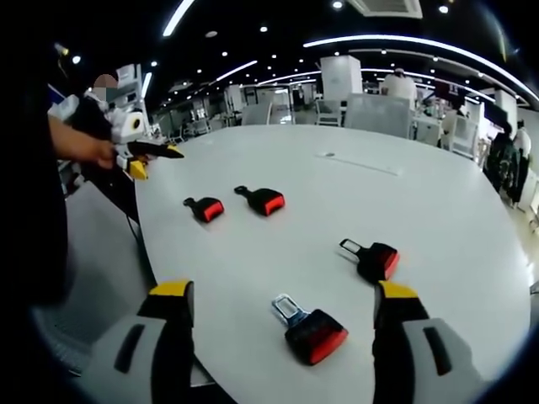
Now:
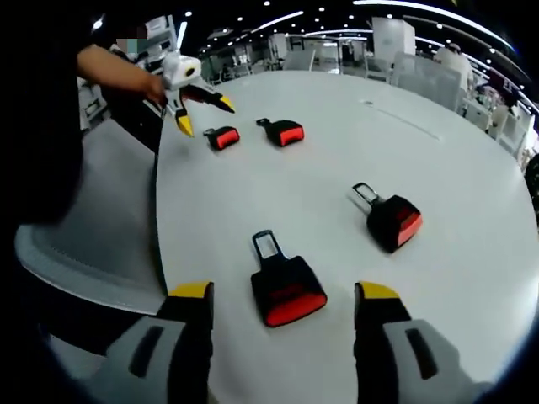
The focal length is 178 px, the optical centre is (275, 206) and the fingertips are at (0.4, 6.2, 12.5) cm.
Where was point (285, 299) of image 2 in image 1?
[319, 340]
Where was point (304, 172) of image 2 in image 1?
[292, 237]
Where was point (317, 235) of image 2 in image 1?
[321, 289]
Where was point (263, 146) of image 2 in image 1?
[247, 215]
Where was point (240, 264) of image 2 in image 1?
[267, 327]
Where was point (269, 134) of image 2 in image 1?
[250, 202]
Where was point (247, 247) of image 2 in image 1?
[268, 311]
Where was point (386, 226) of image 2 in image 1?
[373, 270]
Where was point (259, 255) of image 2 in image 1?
[284, 316]
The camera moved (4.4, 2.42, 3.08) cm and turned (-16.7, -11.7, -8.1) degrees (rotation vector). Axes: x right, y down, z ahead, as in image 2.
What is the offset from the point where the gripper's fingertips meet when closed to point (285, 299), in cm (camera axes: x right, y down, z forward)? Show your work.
Same point in image 1: (319, 340)
Lens distortion: too large to triangulate
Depth ≈ 10.7 cm
Right of the camera ≈ 0.6 cm
Down from the camera ≈ 6.2 cm
Offset = (right, down, depth) - fingertips = (0.6, 6.2, 10.7) - (0.4, 6.2, 12.5) = (0.2, 0.0, -1.8) cm
Would closing now pinch that exact spot? yes
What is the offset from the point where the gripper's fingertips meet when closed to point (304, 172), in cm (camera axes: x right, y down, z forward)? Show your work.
Same point in image 1: (292, 237)
Lens distortion: small
Without the rotation = (292, 237) rotated by (16.7, 11.7, 8.1) degrees = (329, 190)
Shift in x = 329 - 304 = 25 px
Pixels from centre = 329 - 275 = 54 px
Depth = (focal length × move right - pixels from centre × move ahead) / shift = (178 × 4.4 - 54 × 3.08) / 25 = (783.2 - 166.32) / 25 = 616.88 / 25 = 24.7 cm
Right of the camera ≈ 4.1 cm
Down from the camera ≈ -4.9 cm
Offset = (right, down, depth) - fingertips = (4.1, -4.9, 24.7) - (0.4, 6.2, 12.5) = (3.7, -11.1, 12.2) cm
Would closing now pinch that exact spot? no
